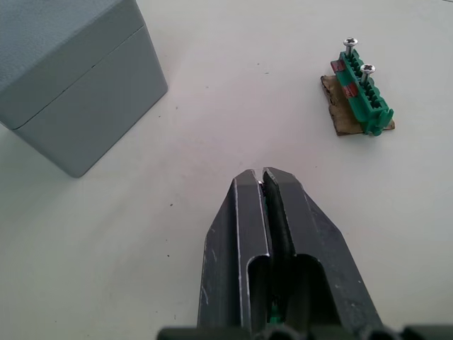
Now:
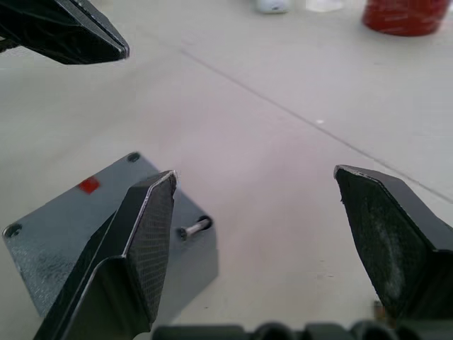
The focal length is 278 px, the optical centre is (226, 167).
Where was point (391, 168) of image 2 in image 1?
out of view
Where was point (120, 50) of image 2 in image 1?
out of view
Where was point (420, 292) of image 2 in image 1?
on the gripper
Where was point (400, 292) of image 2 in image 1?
on the gripper
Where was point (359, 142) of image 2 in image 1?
out of view
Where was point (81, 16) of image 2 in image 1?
out of view
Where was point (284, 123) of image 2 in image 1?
out of view
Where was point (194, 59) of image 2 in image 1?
out of view
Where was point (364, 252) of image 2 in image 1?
on the gripper
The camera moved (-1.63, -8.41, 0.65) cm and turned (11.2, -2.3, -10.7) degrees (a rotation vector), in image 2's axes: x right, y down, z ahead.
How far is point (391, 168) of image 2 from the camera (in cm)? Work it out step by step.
Match in image 1: out of view, so can't triangulate
Depth by eye ≈ 21.9 cm
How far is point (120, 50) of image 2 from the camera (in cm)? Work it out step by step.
Match in image 1: out of view, so can't triangulate
Depth by eye ≈ 11.8 cm
